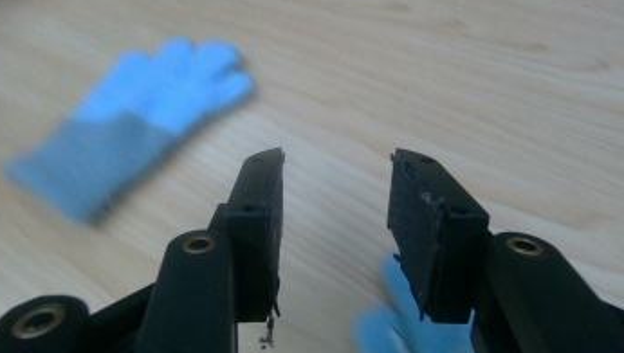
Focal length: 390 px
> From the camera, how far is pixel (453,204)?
The camera is 75 mm from pixel (453,204).
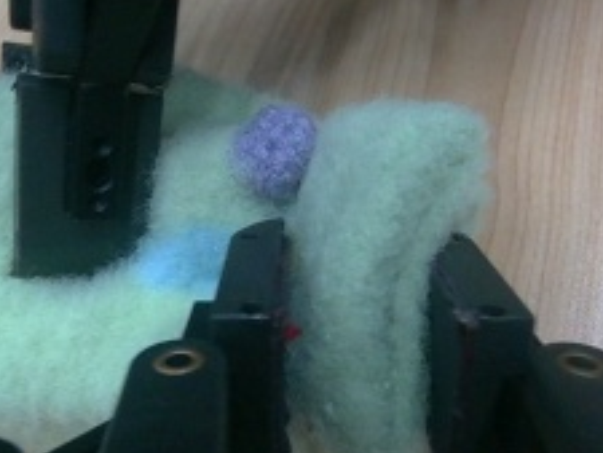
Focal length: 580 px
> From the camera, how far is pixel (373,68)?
The camera is 162 mm from pixel (373,68).
